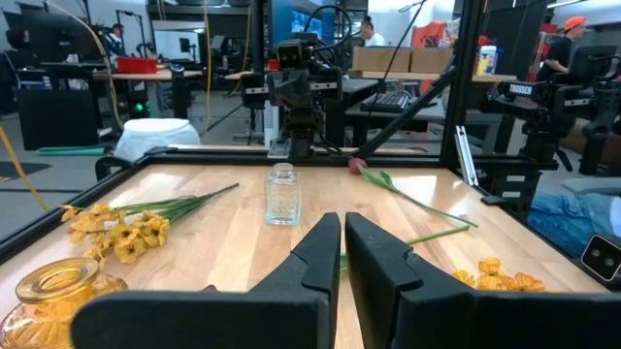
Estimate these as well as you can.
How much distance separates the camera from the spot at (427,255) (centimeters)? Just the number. 43
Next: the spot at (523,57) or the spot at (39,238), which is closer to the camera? spot at (39,238)
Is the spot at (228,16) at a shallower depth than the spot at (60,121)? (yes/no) no
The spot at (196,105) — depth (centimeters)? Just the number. 454
